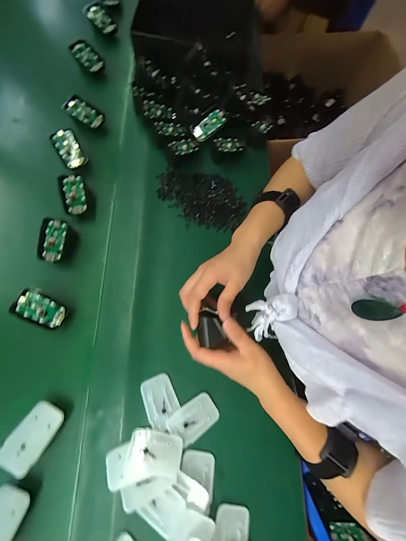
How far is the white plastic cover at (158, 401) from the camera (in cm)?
32.6
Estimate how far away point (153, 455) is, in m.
0.297
